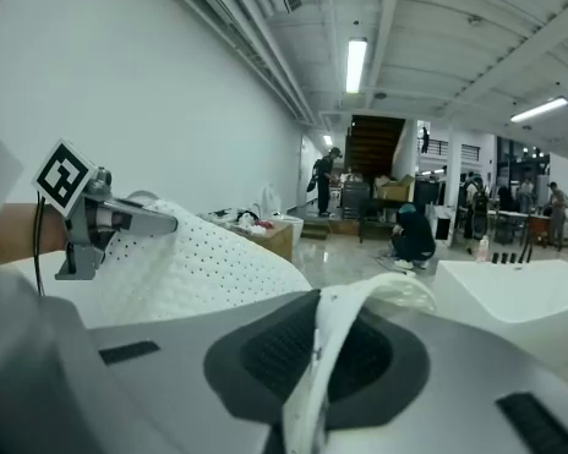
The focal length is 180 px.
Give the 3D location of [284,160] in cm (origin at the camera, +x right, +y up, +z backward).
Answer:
(-1.8, 138.7, -375.3)

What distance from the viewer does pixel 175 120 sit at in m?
1.398

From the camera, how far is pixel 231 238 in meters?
0.317

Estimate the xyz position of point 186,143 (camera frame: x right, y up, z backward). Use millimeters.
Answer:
(-941, 740, -1583)

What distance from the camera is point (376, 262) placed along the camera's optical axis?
2.436 meters

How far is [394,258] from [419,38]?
10.012 feet

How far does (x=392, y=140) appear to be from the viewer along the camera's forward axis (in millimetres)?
3728

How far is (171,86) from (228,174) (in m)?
1.152

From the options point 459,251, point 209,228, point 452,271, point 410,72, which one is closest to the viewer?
point 209,228

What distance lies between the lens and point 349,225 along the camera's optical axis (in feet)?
12.163

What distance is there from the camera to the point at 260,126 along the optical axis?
2.652 metres

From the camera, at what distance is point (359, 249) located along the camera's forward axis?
2.963 m

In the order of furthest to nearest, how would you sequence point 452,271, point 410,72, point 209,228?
point 410,72
point 452,271
point 209,228

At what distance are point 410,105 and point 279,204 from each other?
336.4 centimetres

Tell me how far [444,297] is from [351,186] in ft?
10.412

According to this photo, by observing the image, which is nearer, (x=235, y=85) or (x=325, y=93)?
(x=235, y=85)

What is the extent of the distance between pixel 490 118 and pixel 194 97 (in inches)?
208.08

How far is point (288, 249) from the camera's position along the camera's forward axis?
184.4 centimetres

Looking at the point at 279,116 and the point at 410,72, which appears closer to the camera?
the point at 410,72

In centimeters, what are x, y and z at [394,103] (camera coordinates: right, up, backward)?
(216.2, 250.4, -275.2)

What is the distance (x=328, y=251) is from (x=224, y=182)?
1.834 meters

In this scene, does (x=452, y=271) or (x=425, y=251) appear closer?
(x=452, y=271)

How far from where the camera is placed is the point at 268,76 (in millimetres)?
2246
